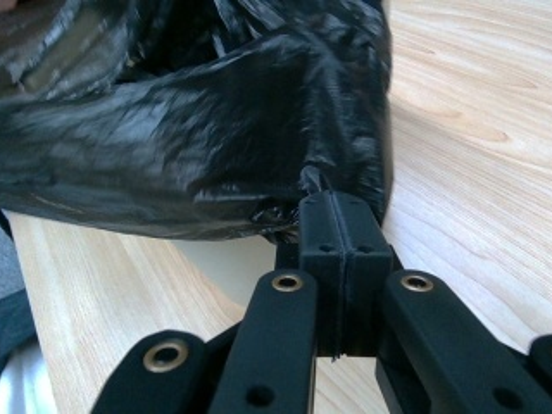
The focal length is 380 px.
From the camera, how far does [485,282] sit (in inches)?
8.28

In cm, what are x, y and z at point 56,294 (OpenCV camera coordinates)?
(-16.6, 6.6, 28.9)

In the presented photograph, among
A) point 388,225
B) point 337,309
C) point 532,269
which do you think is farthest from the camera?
point 388,225

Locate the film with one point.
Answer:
[187, 130]

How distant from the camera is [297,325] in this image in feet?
0.204

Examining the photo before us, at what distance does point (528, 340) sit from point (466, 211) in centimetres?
8.6

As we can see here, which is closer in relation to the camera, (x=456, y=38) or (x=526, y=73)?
(x=526, y=73)

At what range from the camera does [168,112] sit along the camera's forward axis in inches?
5.60

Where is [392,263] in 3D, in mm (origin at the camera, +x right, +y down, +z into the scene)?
(25, 12, 80)

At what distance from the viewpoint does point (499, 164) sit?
0.841ft

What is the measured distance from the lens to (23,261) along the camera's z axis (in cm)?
32.1

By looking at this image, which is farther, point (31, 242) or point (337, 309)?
point (31, 242)

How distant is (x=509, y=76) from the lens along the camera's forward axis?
306mm

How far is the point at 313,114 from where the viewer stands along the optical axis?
0.144 m

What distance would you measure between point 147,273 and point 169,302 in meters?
0.034

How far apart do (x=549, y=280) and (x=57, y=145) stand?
9.84 inches

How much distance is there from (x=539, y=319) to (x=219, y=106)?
0.193 metres

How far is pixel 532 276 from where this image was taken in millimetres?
205
